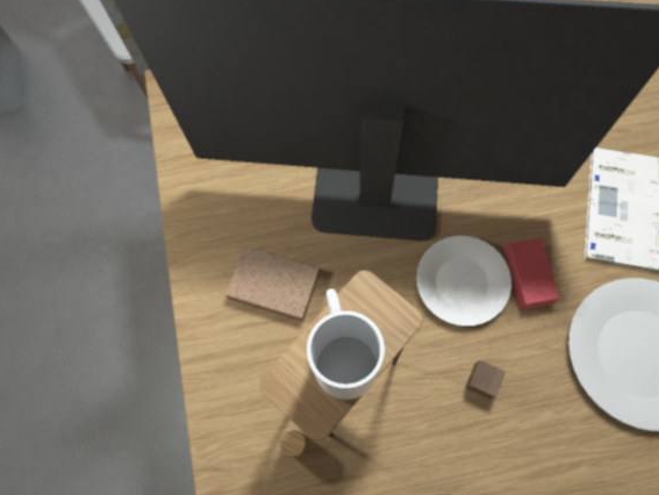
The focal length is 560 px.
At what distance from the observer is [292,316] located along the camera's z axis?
0.919m

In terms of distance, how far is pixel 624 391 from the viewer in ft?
2.847

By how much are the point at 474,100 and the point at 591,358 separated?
0.463 m

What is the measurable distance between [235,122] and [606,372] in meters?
0.698

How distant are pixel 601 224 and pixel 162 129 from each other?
0.818 metres

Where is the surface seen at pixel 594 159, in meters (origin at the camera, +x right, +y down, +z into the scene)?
(0.479, -0.158, 1.006)

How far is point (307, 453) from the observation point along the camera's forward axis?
2.815 ft

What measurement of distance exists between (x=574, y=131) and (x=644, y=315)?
359 mm

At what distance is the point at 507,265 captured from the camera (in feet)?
3.061

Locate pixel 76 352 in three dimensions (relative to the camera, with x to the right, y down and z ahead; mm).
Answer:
(-780, 326, 1729)

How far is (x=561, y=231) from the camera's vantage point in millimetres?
972

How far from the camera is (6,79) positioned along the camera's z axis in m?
1.982

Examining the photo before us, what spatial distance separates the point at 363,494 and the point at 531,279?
17.02 inches

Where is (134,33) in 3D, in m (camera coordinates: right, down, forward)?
(-0.231, -0.254, 0.678)

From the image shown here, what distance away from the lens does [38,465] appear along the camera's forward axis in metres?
1.615

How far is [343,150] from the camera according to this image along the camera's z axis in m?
0.876

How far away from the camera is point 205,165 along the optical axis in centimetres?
104.6
